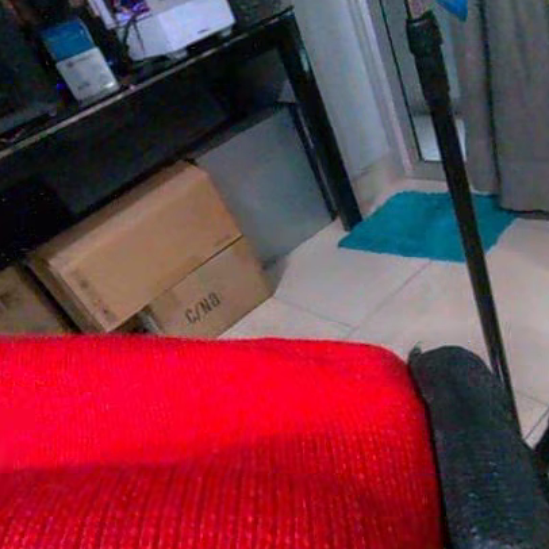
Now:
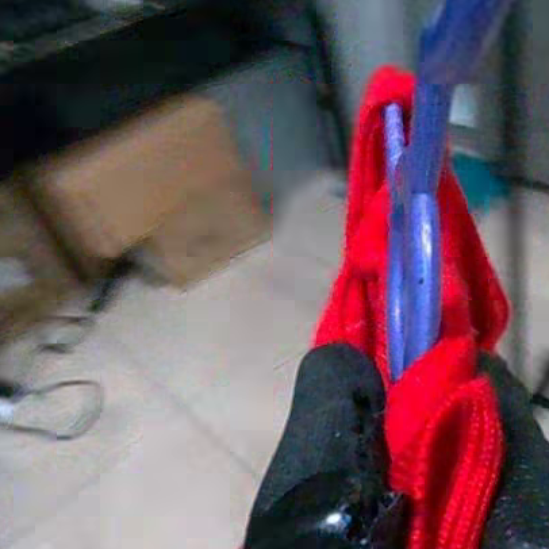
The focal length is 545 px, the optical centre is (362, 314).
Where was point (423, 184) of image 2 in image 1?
moved
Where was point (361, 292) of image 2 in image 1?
moved
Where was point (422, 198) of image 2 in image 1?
moved
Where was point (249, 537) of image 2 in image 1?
on the gripper
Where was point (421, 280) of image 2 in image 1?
out of view
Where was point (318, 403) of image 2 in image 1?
on the gripper
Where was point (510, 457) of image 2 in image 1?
on the gripper
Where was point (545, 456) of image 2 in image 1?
on the gripper
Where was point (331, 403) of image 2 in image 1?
on the gripper
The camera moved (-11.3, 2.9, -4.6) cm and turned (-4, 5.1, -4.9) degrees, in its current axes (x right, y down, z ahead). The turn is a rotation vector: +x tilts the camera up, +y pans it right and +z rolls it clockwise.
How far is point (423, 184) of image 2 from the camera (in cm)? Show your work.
Same point in image 1: it moved, so can't triangulate
Estimated depth ≈ 8.1 cm
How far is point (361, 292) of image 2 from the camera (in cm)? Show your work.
Same point in image 1: it moved, so can't triangulate
Estimated depth ≈ 10.0 cm
